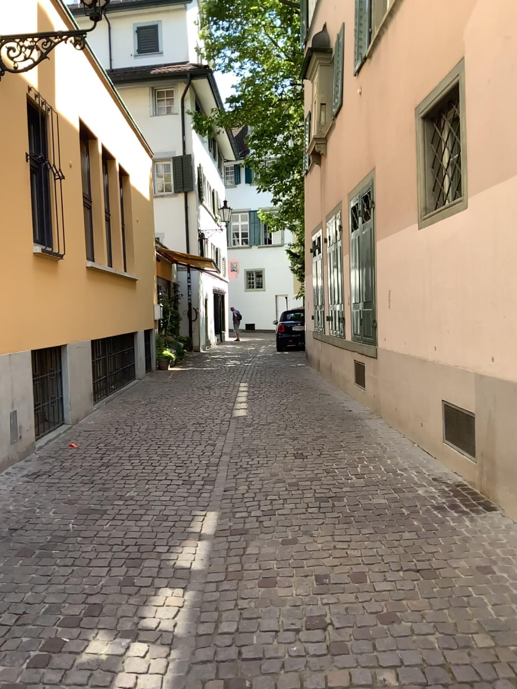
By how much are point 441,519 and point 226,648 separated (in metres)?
1.81

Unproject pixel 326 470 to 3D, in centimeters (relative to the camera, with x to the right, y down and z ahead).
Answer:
(57, 110, 489)

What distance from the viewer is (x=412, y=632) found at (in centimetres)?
250

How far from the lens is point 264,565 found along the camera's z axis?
3.22 m

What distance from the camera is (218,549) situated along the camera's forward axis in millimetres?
3463

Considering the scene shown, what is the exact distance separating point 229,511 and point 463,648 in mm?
2006

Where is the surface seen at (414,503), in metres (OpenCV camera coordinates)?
(1.09, 1.13, 4.02)

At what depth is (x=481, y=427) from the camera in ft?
13.6

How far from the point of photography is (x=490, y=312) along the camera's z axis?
13.0 ft

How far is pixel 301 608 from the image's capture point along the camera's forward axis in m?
2.75

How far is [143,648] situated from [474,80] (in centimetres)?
405

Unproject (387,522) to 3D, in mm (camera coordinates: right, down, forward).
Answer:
(835, 1171, 3725)

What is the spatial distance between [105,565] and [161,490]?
129cm

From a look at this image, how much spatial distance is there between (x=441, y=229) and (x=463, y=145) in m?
0.72

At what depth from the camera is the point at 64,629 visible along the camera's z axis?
2.64 m

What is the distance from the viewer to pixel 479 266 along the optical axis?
4.11 metres

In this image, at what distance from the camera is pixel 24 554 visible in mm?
3396
